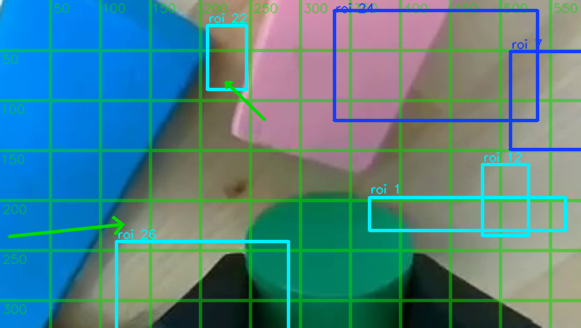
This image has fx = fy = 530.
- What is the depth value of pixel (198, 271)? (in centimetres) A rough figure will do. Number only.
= 12
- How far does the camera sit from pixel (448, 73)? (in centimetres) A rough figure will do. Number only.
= 10
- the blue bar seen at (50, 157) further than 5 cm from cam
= yes
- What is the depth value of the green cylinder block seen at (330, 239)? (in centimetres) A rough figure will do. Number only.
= 9
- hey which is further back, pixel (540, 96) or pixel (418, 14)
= pixel (540, 96)
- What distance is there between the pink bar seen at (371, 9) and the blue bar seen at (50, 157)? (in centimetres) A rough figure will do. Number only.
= 6
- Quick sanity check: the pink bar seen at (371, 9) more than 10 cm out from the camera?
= no
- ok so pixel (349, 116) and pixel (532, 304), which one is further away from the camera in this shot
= pixel (532, 304)
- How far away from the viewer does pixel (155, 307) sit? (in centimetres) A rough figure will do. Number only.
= 13
